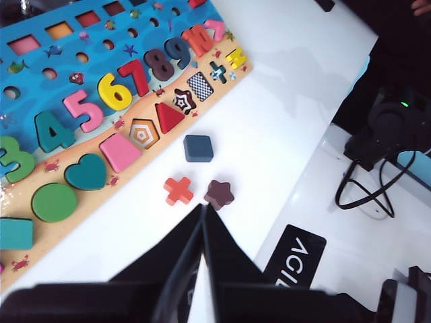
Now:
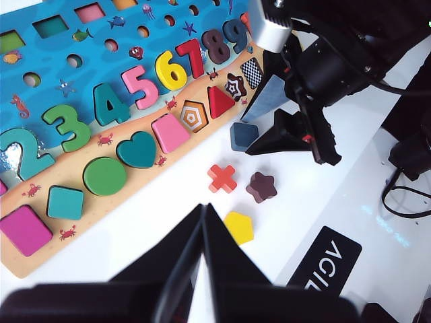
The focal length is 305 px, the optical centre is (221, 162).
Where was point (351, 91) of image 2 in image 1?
moved
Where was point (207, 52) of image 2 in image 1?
[151, 70]
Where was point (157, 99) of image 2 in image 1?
[102, 120]
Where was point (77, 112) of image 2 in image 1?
[19, 141]
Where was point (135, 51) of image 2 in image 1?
[75, 77]
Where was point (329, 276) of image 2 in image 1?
[297, 272]
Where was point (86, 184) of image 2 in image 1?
[35, 212]
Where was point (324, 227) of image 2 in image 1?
[288, 225]
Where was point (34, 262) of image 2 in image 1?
out of view
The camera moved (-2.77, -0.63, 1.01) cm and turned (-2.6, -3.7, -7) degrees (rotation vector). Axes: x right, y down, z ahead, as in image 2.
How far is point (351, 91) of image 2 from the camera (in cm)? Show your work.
In image 1: it moved, so can't triangulate
Depth ≈ 26.7 cm
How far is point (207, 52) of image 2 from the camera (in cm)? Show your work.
In image 1: (151, 70)
Lens distortion: small
Without the rotation = (151, 70) rotated by (2.6, 3.7, 7) degrees = (183, 49)
Parallax in x = 183 − 207 = -24 px
Pixels from centre = 183 − 221 = -38 px
Depth = (focal length × move right − pixels from centre × move ahead) / parallax = (305 × (-2.77) − (-38) × 1.01) / (-24) = (-844.85 − (-38.38)) / (-24) = -806.47 / (-24) = 33.6 cm
